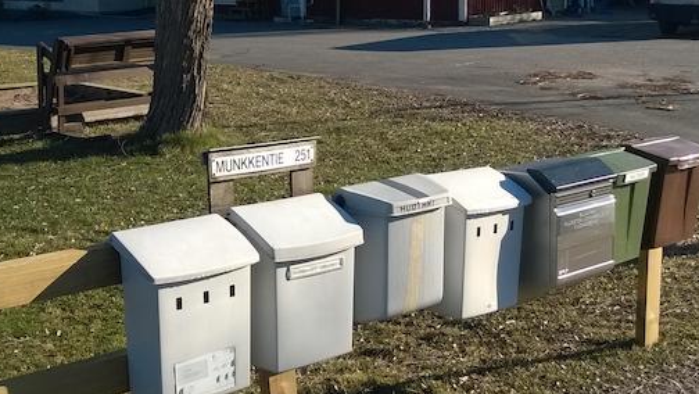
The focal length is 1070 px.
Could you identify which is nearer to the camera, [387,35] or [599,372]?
[599,372]

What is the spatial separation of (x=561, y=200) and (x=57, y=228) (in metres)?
3.93

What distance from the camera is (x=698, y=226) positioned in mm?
7479

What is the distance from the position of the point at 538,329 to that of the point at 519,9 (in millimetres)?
20534

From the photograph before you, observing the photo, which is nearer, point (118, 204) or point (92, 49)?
point (118, 204)

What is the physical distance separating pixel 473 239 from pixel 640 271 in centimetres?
131

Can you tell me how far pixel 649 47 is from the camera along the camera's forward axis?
63.0ft

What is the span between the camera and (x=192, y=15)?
9318 millimetres

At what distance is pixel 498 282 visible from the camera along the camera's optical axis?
4351 mm

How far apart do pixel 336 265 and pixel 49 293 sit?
957 millimetres

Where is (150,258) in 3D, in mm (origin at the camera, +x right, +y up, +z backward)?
(-615, -190, -3275)

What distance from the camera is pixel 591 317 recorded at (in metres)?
5.69

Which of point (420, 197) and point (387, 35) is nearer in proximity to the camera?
point (420, 197)

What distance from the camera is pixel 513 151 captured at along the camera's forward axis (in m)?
9.79

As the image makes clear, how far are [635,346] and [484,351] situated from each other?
2.41ft

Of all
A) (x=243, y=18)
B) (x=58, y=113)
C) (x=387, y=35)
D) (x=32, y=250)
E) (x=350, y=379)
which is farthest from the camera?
(x=243, y=18)

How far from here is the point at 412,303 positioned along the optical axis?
4.03 metres

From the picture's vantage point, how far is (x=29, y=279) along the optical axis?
3.27m

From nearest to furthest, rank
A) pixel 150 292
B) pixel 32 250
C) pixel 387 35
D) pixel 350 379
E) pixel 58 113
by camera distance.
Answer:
pixel 150 292, pixel 350 379, pixel 32 250, pixel 58 113, pixel 387 35

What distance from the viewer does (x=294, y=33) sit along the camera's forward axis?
22.1 meters

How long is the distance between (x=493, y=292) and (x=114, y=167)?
5.32m

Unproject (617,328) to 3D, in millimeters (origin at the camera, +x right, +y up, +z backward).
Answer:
(1376, -672, -5534)

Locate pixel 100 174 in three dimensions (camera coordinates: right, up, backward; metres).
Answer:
(-2.06, 0.19, -8.72)
